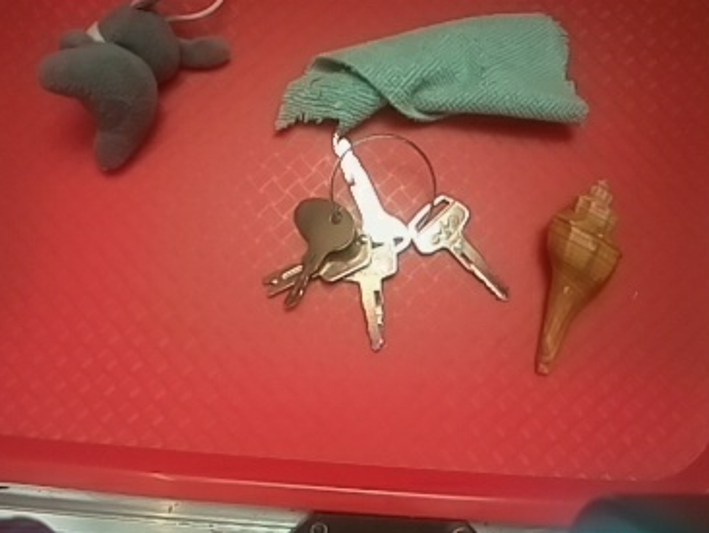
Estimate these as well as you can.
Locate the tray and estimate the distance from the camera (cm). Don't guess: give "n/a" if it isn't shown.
(101, 409), 28 centimetres
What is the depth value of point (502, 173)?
around 31 centimetres
